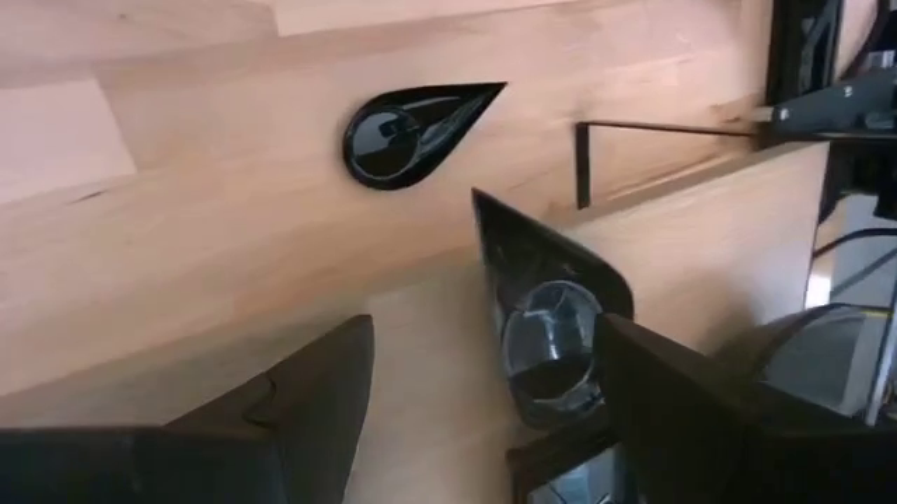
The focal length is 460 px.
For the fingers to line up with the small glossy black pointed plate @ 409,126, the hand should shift 2.9 centimetres to the left.
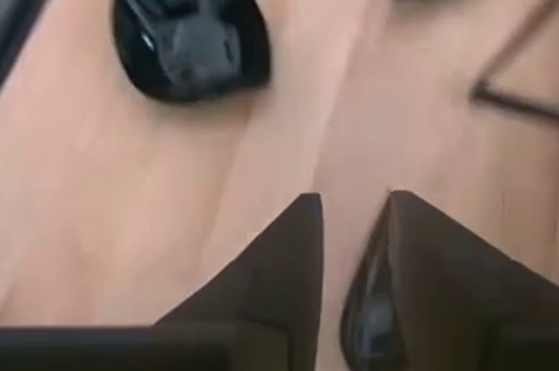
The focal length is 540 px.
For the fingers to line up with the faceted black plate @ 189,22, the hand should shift 8.0 centimetres to the left.
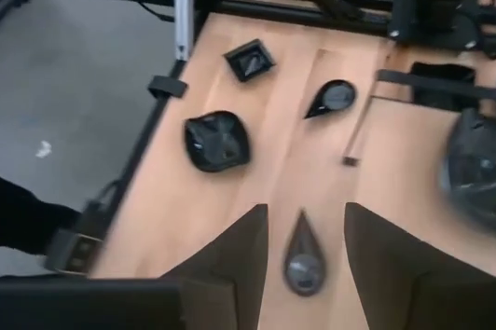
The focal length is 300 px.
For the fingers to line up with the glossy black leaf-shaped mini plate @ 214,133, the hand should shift 9.7 centimetres to the left.
